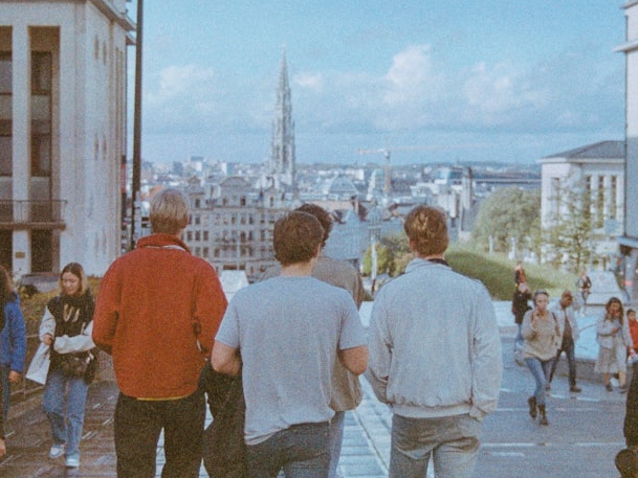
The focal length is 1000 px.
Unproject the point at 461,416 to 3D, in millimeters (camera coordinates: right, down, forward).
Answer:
(671, 837, 4748)

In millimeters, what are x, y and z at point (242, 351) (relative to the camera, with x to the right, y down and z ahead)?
(-337, 497, 4440)

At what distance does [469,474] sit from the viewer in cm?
484

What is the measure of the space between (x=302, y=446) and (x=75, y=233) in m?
26.8

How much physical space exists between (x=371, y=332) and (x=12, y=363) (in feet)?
9.20

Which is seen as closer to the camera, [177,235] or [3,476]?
[177,235]

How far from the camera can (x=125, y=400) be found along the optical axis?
4948mm

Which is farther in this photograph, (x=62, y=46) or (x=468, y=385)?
(x=62, y=46)

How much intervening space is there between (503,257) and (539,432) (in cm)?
6687

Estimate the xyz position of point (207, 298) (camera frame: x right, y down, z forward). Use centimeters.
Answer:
(-54, 29, 487)

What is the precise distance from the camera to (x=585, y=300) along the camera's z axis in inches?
1218

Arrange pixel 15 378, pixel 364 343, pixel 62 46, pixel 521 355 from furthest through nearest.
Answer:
pixel 62 46
pixel 521 355
pixel 15 378
pixel 364 343

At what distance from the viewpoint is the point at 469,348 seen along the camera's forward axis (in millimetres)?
4757

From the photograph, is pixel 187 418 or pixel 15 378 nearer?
pixel 187 418

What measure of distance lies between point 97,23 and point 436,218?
28843mm

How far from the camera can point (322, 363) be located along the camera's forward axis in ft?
14.6

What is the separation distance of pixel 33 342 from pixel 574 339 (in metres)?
8.29

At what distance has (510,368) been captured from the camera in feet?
61.6

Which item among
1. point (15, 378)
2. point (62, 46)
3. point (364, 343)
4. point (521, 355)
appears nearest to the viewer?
point (364, 343)

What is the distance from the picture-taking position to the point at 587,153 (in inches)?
3024

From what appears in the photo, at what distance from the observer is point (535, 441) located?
11081 mm

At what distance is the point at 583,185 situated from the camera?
6227cm

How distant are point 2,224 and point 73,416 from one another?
2265cm
